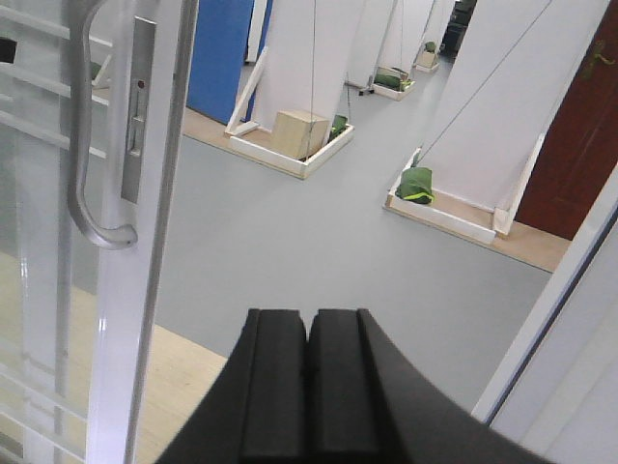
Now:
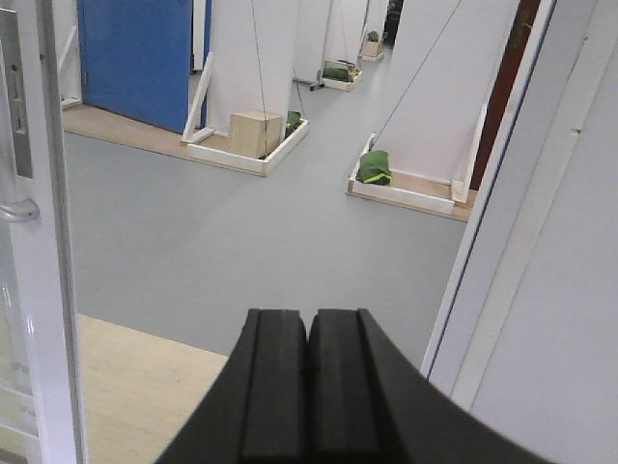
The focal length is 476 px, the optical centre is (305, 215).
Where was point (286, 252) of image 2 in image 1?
[314, 262]
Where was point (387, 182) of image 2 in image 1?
[428, 202]
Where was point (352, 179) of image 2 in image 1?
[392, 194]
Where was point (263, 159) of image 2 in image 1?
[303, 160]
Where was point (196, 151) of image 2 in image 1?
[238, 144]
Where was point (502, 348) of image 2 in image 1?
[562, 448]
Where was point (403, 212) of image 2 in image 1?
[440, 235]
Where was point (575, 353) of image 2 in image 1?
out of view
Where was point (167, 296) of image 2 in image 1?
[189, 291]
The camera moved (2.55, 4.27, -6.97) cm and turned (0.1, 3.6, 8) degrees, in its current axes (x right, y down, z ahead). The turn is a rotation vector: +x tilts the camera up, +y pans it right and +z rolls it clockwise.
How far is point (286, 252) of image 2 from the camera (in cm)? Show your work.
Match in image 1: (314, 262)
Lens distortion: small
With the camera's turn undone = (314, 262) rotated by (-0.1, -3.6, -8) degrees = (291, 263)
Shift in y = 263 - 252 = 11 px
Pixels from centre = 263 - 215 = 48 px
Depth = (focal length * move down - pixels from centre * move ahead) / shift = (476 * 4.27 - 48 * (-6.97)) / 11 = (2032.52 - (-334.56)) / 11 = 2367.08 / 11 = 215.2 cm
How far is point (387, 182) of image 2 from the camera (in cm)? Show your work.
Match in image 1: (428, 202)
Lens distortion: small
With the camera's turn undone = (428, 202) rotated by (-0.1, -3.6, -8) degrees = (394, 188)
Shift in x = 394 - 387 = 7 px, too small to triangulate
Estimated depth: about 292.6 cm
